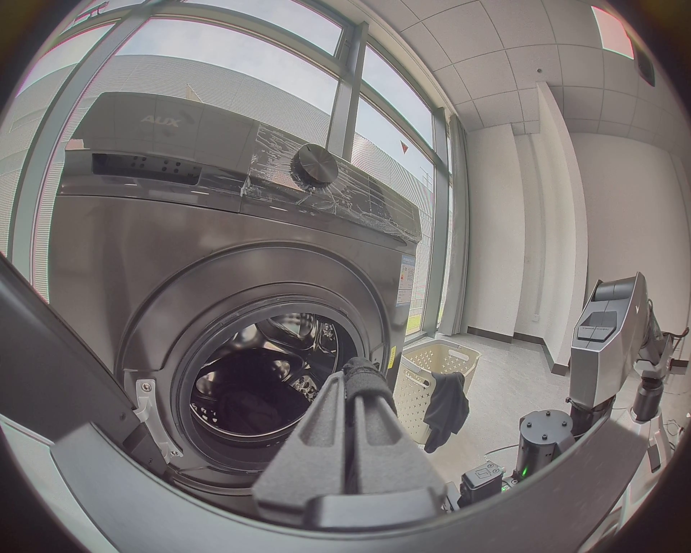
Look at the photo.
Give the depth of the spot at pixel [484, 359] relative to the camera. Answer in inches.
52.7in.
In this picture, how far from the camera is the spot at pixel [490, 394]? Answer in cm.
It's 84.7cm away.
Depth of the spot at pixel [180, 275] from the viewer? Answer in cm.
Close to 14.3cm.
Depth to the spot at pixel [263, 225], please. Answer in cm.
19.1cm.
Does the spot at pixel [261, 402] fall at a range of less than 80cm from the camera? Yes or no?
yes
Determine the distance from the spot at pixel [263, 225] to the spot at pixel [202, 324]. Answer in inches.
Looks like 5.0in.
